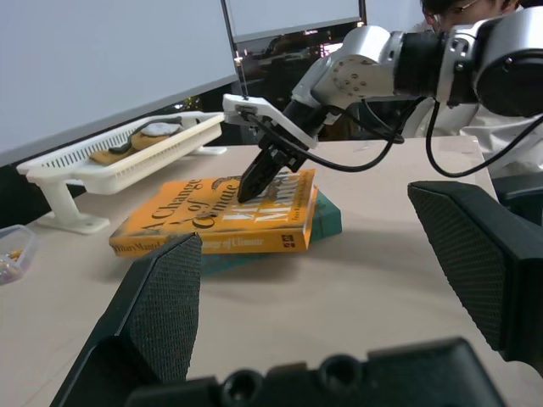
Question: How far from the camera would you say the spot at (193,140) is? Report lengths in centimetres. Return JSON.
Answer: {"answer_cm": 63.4}

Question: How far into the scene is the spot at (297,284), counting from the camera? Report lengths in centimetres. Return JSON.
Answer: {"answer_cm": 33.8}

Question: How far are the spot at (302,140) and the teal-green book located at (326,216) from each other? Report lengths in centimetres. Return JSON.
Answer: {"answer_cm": 9.7}

